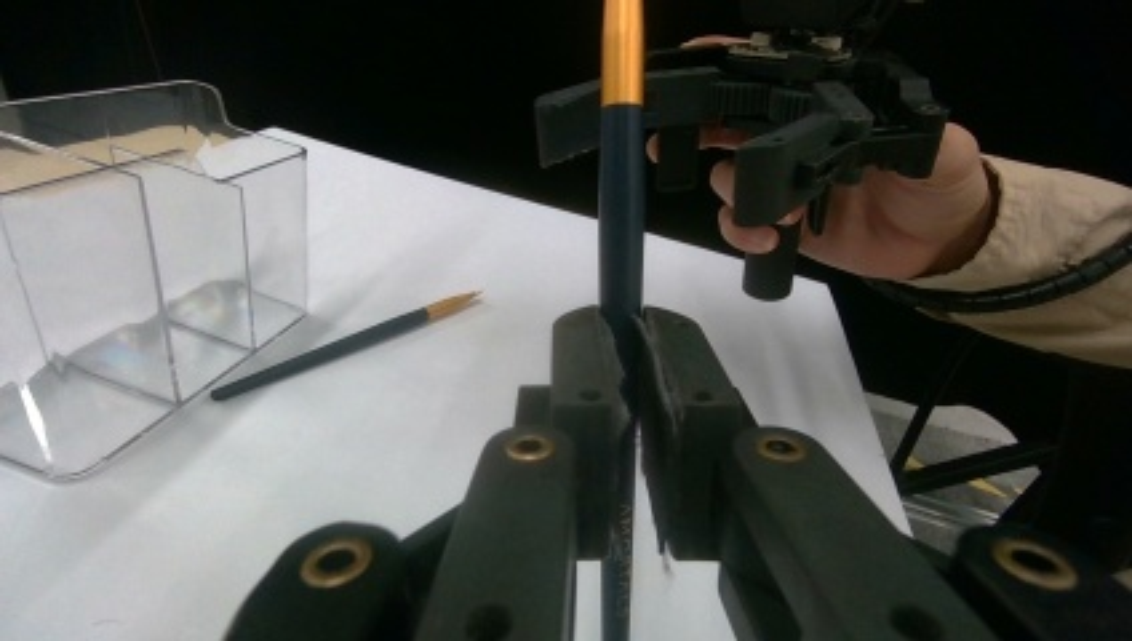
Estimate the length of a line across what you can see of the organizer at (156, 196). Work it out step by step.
Actual size ≈ 13.6 cm
Edge pixels: (153, 86), (153, 425)
Apparent size = 425 − 86 = 339 px
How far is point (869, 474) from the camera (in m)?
0.281
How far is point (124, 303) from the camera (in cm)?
18.3
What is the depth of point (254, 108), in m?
1.089
